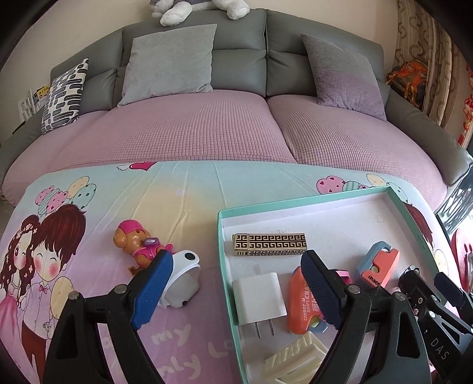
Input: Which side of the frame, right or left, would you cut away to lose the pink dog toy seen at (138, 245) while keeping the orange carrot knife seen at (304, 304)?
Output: left
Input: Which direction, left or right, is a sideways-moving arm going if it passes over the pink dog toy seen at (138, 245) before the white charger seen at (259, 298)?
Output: right
